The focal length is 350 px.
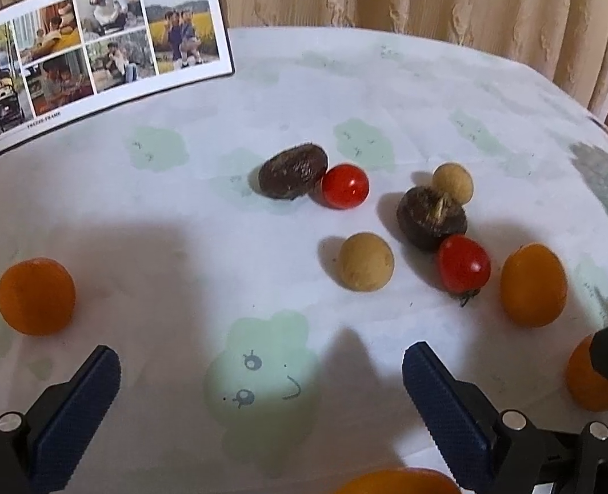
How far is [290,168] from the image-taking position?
0.186 metres

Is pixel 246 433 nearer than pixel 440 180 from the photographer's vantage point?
Yes

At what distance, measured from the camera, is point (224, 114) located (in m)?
0.270

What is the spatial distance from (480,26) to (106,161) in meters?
0.909

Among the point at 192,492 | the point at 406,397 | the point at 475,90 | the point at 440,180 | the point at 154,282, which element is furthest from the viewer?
the point at 475,90

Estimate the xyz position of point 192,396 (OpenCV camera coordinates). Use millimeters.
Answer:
(-41, 57, 121)

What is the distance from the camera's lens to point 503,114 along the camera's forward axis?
327 millimetres

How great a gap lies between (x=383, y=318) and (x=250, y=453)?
8.0 centimetres

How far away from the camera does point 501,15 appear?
0.640 m

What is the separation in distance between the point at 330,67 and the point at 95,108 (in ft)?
0.832

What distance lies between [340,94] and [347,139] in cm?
8.5

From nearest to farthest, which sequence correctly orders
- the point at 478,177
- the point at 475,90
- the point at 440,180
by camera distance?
the point at 440,180
the point at 478,177
the point at 475,90

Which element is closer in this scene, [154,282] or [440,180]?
[154,282]

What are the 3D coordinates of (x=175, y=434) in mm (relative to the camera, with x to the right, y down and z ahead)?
(-45, 69, 110)

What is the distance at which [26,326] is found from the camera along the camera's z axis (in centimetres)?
11.4

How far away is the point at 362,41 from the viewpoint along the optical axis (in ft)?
1.360

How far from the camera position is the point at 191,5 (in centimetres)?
27.8

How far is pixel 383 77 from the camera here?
0.350 metres

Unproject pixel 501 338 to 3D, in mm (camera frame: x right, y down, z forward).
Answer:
(96, 44, 147)

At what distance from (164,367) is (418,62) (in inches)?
17.91

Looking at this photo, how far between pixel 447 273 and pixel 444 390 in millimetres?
80

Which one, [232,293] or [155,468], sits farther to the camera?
[232,293]

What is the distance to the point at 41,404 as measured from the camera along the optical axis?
6.2 centimetres
